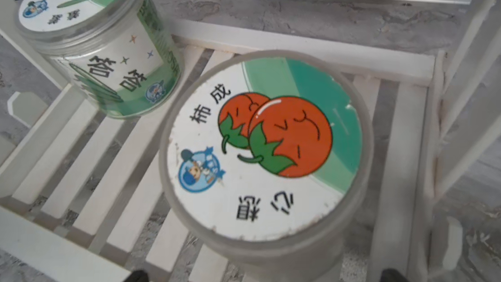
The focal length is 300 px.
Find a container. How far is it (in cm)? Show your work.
Pixel: (267, 152)
Opposite edges: (226, 257), (304, 54)
Span in the image = √((304 - 226)² + (257 - 54)²) = 217 px
True span ≈ 8.2 cm
Distance = focal length × true span / span in the image = 300 × 8.2 / 217 = 11.3 cm
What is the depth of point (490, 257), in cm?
27.5
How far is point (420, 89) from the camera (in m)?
0.219
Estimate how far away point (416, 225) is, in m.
0.167
